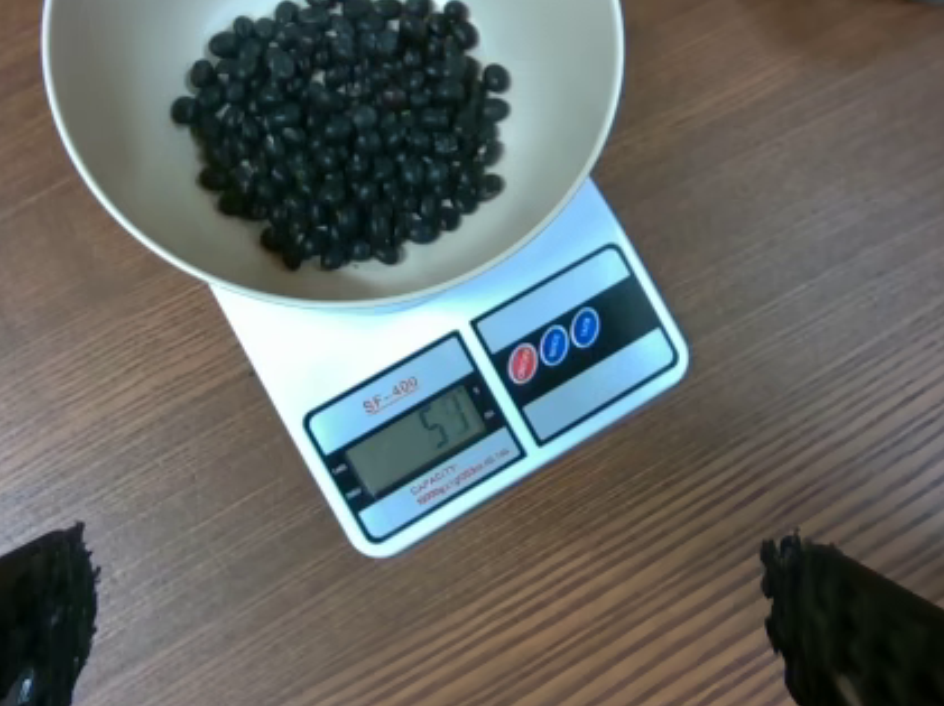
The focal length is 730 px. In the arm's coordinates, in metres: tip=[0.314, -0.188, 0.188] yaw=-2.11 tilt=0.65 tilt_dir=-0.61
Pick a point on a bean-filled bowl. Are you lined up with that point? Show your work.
Bean-filled bowl: at (319, 202)
Spot straight below the gripper: (419, 497)
Offset right in the image ≈ -0.037 m
Offset up in the image ≈ 0.103 m
Image right, in the arm's axes = (cos(yaw), sin(yaw)) = (cos(-2.11), sin(-2.11)) = (-0.513, -0.858)
Image up, in the arm's axes = (-sin(yaw), cos(yaw)) = (0.858, -0.513)
Move = offset right · image right + offset up · image up = -0.037 · (-0.513, -0.858) + 0.103 · (0.858, -0.513) = (0.107, -0.021) m
New position = tip + move = (0.314, -0.188) + (0.107, -0.021) = (0.421, -0.209) m
Length of the move = √(0.107² + (-0.021)²) = 0.109 m
Lined up (within 0.02 m)? 0.109 ≥ 0.02, so no
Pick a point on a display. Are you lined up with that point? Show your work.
Display: at (442, 424)
Spot straight below the gripper: (419, 497)
Offset right in the image ≈ 0.009 m
Offset up in the image ≈ 0.028 m
Image right, in the arm's axes = (cos(yaw), sin(yaw)) = (cos(-2.11), sin(-2.11)) = (-0.513, -0.858)
Image up, in the arm's axes = (-sin(yaw), cos(yaw)) = (0.858, -0.513)
Move = offset right · image right + offset up · image up = 0.009 · (-0.513, -0.858) + 0.028 · (0.858, -0.513) = (0.019, -0.022) m
New position = tip + move = (0.314, -0.188) + (0.019, -0.022) = (0.333, -0.210) m
Length of the move = √(0.019² + (-0.022)²) = 0.029 m
Lined up (within 0.02 m)? 0.029 ≥ 0.02, so no
